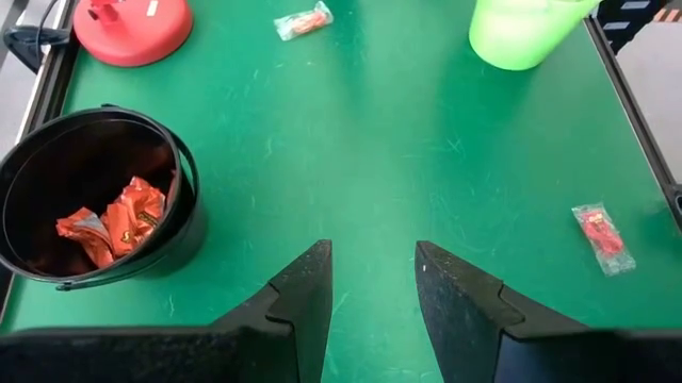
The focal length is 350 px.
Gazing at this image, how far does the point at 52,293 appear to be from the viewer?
345 millimetres

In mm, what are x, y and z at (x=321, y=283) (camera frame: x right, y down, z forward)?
(-5, 20, 78)

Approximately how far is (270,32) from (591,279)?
0.498 meters

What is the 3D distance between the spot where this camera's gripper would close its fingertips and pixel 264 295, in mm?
47

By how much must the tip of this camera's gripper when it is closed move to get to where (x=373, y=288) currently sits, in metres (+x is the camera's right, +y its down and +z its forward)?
(0.020, 0.077, 0.243)

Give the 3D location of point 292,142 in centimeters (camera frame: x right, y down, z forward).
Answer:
(-6.2, -6.4, 41.5)

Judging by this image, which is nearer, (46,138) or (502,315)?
(502,315)

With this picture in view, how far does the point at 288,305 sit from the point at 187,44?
0.509 meters

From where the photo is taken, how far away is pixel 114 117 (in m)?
0.299

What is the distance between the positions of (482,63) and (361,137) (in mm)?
205

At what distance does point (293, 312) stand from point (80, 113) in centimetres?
32.7

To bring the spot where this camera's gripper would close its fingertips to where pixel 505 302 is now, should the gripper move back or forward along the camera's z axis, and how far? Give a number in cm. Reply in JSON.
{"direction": "back", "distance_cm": 4.3}

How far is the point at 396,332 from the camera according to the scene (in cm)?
33.7

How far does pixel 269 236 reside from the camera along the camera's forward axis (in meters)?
0.371

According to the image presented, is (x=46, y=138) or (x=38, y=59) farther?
(x=38, y=59)

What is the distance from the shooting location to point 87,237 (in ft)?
1.046

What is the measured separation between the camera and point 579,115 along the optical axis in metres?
0.437

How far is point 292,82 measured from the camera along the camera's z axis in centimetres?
44.9

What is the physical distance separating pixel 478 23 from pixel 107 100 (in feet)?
1.592

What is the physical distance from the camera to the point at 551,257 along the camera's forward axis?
1.204 ft

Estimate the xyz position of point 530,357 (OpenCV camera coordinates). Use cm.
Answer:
(2.8, 2.5, 5.2)

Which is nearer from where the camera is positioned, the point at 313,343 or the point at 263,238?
the point at 313,343

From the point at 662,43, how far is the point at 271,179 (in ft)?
6.703

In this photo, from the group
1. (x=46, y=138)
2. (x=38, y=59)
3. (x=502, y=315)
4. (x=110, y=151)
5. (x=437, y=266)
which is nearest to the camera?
(x=502, y=315)

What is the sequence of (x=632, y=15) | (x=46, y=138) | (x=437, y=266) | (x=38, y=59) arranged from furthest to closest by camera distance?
(x=632, y=15) → (x=38, y=59) → (x=46, y=138) → (x=437, y=266)

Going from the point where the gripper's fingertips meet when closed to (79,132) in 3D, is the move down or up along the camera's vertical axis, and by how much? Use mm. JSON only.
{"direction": "up", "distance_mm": 75}

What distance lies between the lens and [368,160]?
0.408 m
